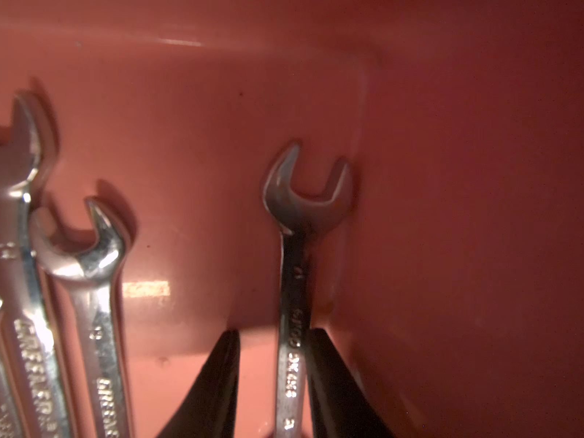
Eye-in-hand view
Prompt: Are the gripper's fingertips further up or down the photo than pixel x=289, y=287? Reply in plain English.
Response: The gripper's fingertips are further down in the photo.

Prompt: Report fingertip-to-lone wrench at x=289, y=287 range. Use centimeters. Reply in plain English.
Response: From the fingertips, the distance to the lone wrench at x=289, y=287 comes to 2.7 cm.

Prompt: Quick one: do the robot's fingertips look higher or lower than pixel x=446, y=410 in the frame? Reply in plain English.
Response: The robot's fingertips are higher in the frame.

